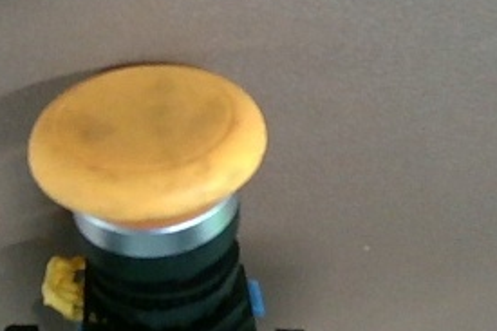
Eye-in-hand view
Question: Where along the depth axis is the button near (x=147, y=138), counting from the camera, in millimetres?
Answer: 111

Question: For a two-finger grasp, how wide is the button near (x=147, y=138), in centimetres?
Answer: 3.9

